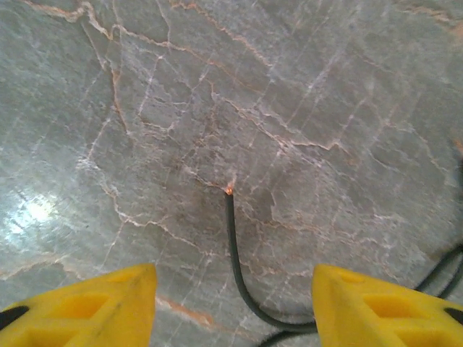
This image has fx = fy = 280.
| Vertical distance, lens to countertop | 11.2 cm. |
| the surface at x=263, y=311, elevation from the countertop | 0.0 cm. |
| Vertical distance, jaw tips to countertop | 2.8 cm. |
